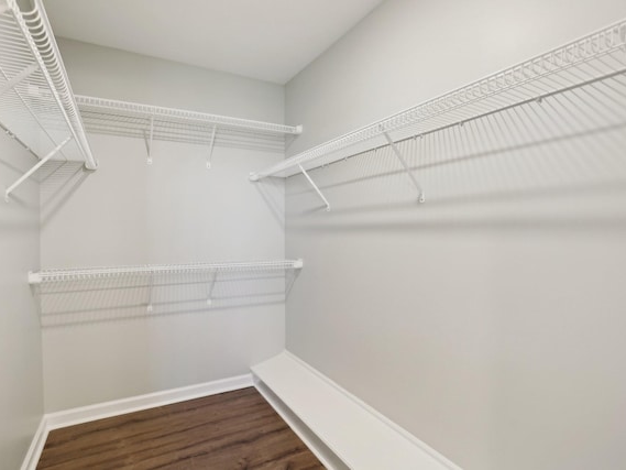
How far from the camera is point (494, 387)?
127 cm

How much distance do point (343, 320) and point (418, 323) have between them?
612 mm

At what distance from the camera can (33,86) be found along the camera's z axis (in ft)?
3.85

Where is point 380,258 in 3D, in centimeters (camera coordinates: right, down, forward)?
(36, 12, 181)

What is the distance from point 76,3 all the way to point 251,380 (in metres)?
2.65

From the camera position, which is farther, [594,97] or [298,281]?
[298,281]

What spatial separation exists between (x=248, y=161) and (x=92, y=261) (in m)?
1.29

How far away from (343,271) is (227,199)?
1105mm

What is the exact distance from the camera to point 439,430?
149cm

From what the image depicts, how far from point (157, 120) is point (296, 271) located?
1482 mm

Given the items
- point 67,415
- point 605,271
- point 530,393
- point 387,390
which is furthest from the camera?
point 67,415

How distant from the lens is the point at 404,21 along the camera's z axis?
1.66 m

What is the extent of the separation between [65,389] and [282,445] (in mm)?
1419

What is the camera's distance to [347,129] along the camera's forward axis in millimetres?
2062

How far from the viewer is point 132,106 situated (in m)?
1.99

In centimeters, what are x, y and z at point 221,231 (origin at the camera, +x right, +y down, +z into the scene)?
(-70, -3, 257)

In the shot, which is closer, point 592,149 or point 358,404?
point 592,149

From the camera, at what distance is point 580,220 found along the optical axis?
40.4 inches

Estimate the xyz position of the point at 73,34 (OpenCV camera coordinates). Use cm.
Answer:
(-147, -123, 206)

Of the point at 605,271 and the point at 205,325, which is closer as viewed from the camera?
the point at 605,271

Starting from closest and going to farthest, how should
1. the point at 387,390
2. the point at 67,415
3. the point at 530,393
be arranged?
the point at 530,393, the point at 387,390, the point at 67,415

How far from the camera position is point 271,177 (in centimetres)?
276

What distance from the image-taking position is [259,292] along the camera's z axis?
2.71m
